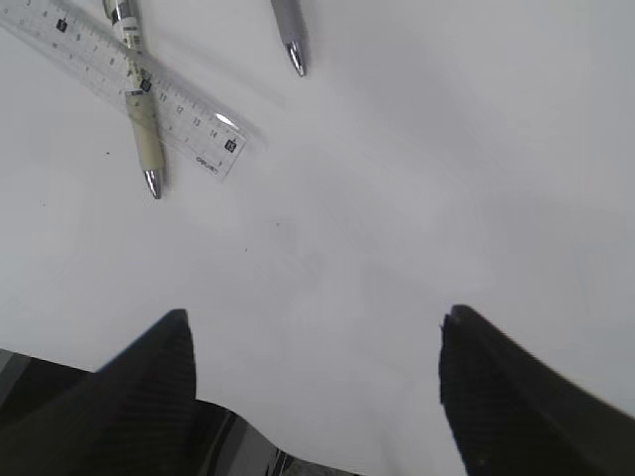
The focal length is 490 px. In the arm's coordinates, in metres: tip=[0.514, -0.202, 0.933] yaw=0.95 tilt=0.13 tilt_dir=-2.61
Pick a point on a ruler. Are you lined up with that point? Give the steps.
Ruler: at (149, 94)
Where the gripper would land: (341, 169)
Gap right in the image ≈ -0.094 m
Gap up in the image ≈ 0.037 m
Image right, in the arm's axes = (cos(yaw), sin(yaw)) = (cos(0.95), sin(0.95)) = (0.582, 0.813)
Image up, in the arm's axes = (-sin(yaw), cos(yaw)) = (-0.813, 0.582)
Move = gap right × image right + gap up × image up = -0.094 × (0.582, 0.813) + 0.037 × (-0.813, 0.582) = (-0.085, -0.055) m
Goal = tip + move = (0.514, -0.202) + (-0.085, -0.055) = (0.429, -0.257) m
Distance to move = √((-0.085)² + (-0.055)²) = 0.101 m
Lined up (within 0.02 m)? 0.101 ≥ 0.02, so no
